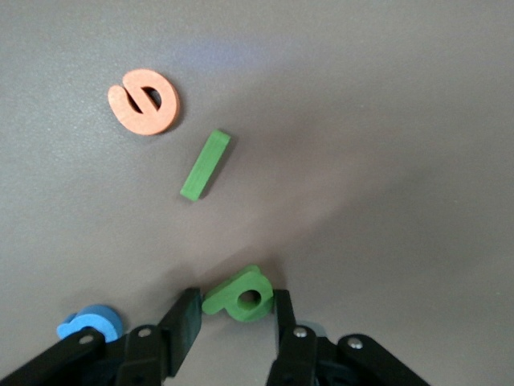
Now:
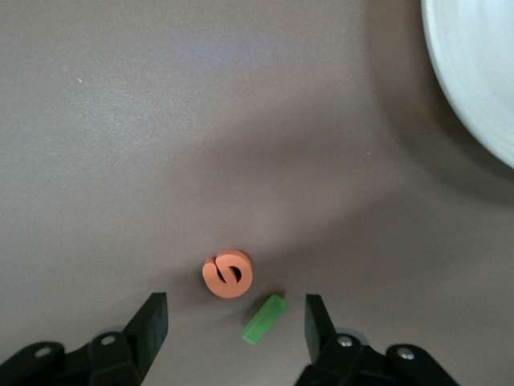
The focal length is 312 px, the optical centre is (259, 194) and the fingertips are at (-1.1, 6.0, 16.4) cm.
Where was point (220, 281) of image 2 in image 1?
[133, 110]
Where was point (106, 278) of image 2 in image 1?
out of view
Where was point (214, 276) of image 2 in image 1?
[124, 103]
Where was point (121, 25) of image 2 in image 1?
out of view
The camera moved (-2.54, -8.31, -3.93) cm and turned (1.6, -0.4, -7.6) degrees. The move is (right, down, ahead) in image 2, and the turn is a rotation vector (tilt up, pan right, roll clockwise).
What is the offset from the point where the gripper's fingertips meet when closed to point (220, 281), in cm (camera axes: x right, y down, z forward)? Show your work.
Same point in image 1: (133, 110)
Lens distortion: small
Without the rotation = (133, 110) rotated by (-1.6, 0.4, 7.6) degrees = (148, 104)
Disparity in y = 104 − 281 = -177 px
Pixels from centre = 104 − 194 = -90 px
Depth = (focal length × move down − pixels from centre × move ahead) / disparity = (312 × (-8.31) − (-90) × (-3.93)) / (-177) = (-2592.72 − 353.7) / (-177) = -2946.42 / (-177) = 16.6 cm
Right of the camera = (x − centre x) × depth / focal length = (220 − 259) × 16.6 / 312 = -2.1 cm
Down from the camera = (y − centre y) × depth / focal length = (281 − 194) × 16.6 / 312 = 4.6 cm
Offset = (right, down, depth) − fingertips = (-2.1, 4.6, 16.6) − (-1.1, 6.0, 16.4) = (-1.0, -1.4, 0.2) cm
Between the fingers? maybe
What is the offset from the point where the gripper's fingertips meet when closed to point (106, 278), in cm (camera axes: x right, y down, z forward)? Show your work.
Same point in image 1: out of view, so can't triangulate
Estimated depth ≈ 17.4 cm
Right of the camera = (x − centre x) × depth / focal length = (106 − 259) × 17.4 / 312 = -8.5 cm
Down from the camera = (y − centre y) × depth / focal length = (278 − 194) × 17.4 / 312 = 4.7 cm
Offset = (right, down, depth) − fingertips = (-8.5, 4.7, 17.4) − (-1.1, 6.0, 16.4) = (-7.4, -1.3, 1.0) cm
Between the fingers? no
